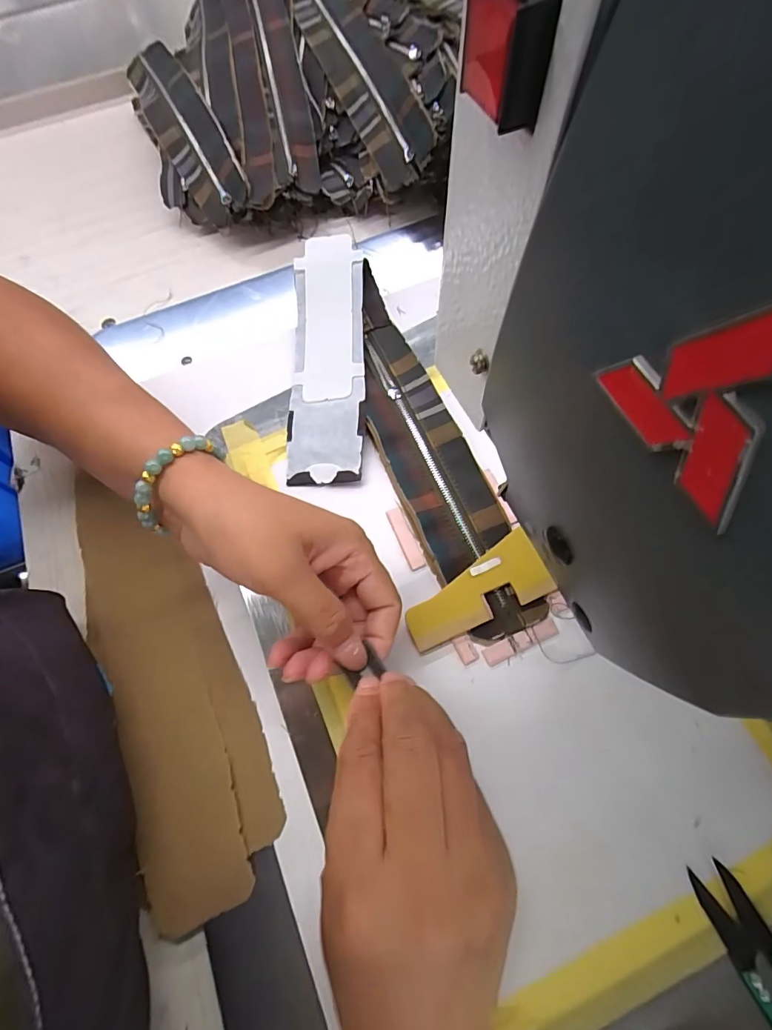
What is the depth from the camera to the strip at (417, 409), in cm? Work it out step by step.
Opposite edges: (364, 261), (508, 533)
Physical size across the view: about 22.3 cm
Size in the image = sqrt((508 - 364)^2 + (533 - 261)^2) = 308 px
Focal length: about 440 px
Distance = focal length * physical size / size in the image = 440 * 22.3 / 308 = 31.9 cm
